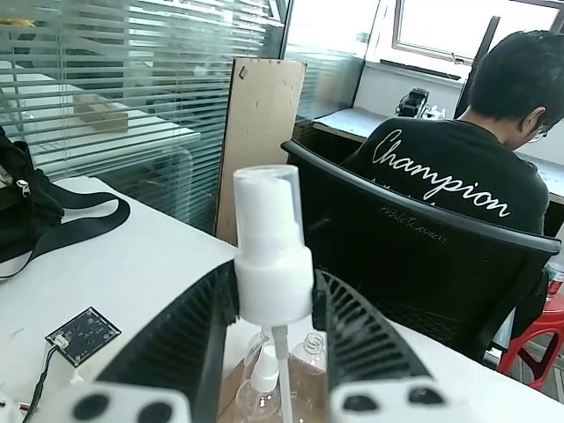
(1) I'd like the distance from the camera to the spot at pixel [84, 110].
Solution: 35.7 in
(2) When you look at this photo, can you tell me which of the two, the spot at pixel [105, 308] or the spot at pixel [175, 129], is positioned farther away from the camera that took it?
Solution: The spot at pixel [175, 129]
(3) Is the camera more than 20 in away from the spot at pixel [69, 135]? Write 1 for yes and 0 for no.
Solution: 1
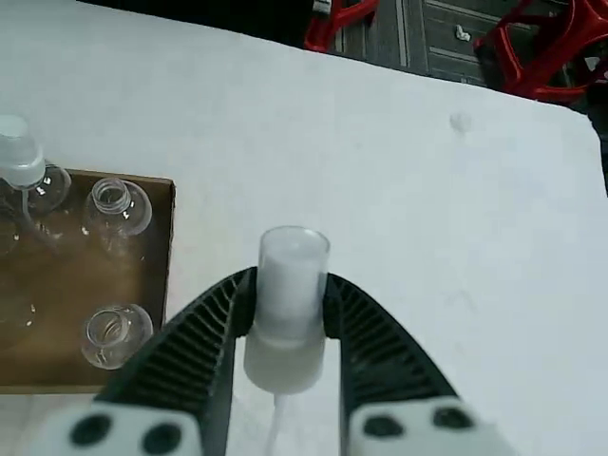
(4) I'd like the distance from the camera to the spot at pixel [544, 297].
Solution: 18.0 in
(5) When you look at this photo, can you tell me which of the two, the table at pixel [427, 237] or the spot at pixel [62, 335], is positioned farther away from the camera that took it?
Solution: The table at pixel [427, 237]
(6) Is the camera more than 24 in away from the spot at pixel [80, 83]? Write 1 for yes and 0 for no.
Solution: 0
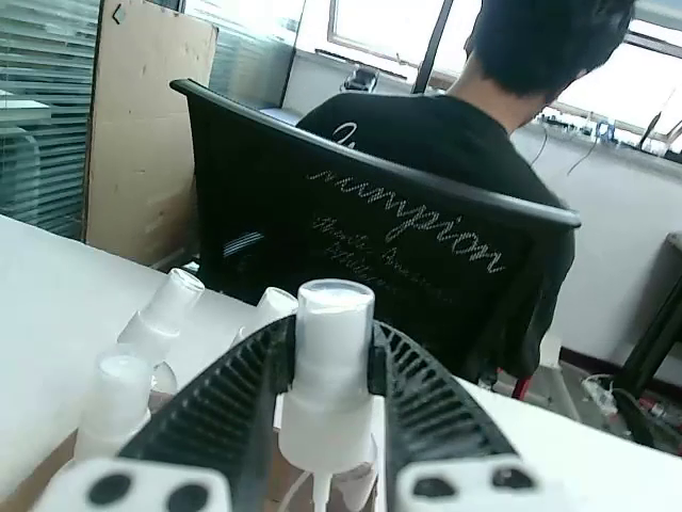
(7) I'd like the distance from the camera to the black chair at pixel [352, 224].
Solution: 23.3 in
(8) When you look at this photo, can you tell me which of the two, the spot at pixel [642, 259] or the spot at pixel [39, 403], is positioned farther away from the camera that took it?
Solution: The spot at pixel [642, 259]
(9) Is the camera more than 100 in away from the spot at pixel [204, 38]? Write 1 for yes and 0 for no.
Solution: 0
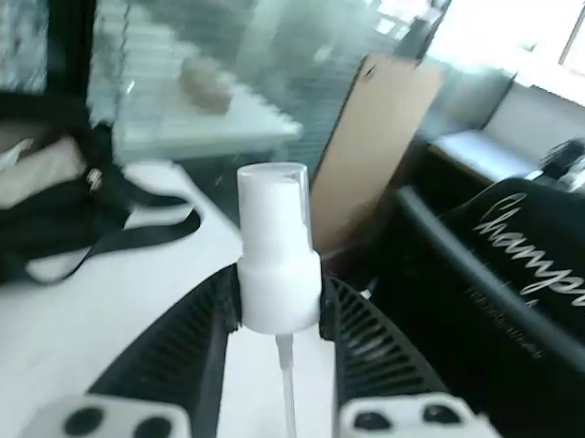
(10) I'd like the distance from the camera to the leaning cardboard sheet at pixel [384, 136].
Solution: 51.8 in
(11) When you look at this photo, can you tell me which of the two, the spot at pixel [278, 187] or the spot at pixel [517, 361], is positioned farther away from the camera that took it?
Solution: The spot at pixel [517, 361]
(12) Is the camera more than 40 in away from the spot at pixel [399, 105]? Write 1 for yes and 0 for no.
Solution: 1
